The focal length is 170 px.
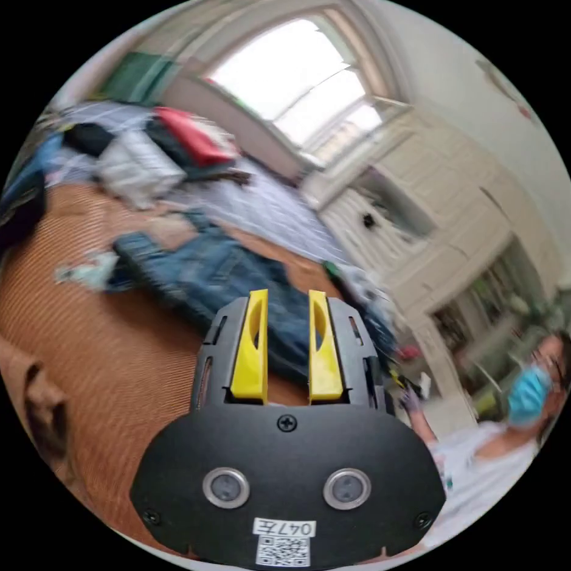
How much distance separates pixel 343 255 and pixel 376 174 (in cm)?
145.0

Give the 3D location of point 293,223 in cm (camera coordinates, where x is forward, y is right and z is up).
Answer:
(159.8, 7.5, 59.8)

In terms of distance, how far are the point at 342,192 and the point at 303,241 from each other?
166.0 centimetres

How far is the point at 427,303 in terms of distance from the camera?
166.1cm

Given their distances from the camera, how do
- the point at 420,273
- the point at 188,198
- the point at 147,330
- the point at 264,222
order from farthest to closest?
the point at 420,273, the point at 264,222, the point at 188,198, the point at 147,330

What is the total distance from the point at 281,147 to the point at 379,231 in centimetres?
202.1

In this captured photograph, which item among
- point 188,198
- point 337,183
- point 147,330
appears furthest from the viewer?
point 337,183

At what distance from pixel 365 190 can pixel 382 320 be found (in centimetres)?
221.0

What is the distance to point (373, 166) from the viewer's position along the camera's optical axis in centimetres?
207.2

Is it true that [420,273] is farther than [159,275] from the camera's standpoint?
Yes

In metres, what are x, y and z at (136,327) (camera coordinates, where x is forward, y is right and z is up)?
(0.238, -0.273, -0.073)

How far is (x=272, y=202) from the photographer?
4.998 ft

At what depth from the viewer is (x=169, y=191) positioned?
51.6 cm

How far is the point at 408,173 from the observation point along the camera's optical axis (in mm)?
1787

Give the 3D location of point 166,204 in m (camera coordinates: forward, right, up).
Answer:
(0.470, -0.408, 0.279)

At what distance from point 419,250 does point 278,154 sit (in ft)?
8.423

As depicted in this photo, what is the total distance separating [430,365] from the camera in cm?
149.0

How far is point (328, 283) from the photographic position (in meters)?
1.239

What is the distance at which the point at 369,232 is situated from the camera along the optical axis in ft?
7.122

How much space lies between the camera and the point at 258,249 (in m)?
0.782

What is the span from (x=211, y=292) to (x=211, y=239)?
194 mm
